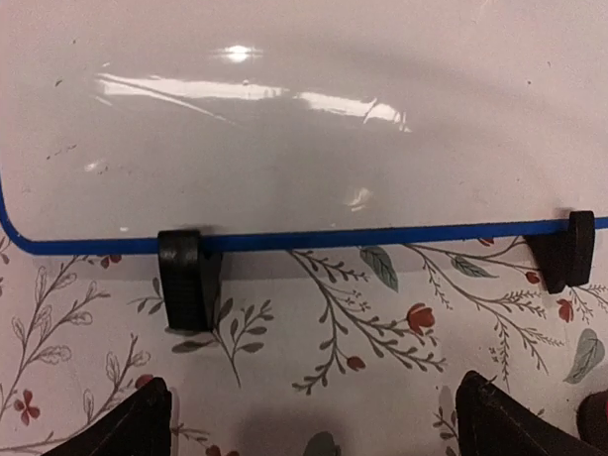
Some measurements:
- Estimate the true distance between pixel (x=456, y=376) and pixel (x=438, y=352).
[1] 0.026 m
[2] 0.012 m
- 2
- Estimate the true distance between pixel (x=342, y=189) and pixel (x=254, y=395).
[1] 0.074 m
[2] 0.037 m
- 1
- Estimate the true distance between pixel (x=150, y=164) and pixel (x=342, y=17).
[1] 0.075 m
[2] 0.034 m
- 1
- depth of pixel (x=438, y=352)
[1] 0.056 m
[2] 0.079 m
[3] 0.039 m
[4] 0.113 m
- 4
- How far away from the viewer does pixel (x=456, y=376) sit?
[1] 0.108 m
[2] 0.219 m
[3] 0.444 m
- 1
